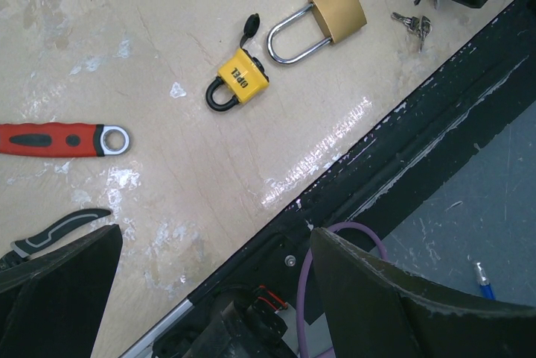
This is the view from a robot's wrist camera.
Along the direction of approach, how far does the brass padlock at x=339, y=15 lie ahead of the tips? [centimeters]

Around 28 centimeters to go.

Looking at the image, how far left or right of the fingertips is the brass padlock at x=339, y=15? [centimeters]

About 13 centimeters right, I think.

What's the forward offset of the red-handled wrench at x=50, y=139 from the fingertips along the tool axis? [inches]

Something like 6 inches.

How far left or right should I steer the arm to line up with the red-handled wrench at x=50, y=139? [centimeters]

Maybe 17 centimeters left.

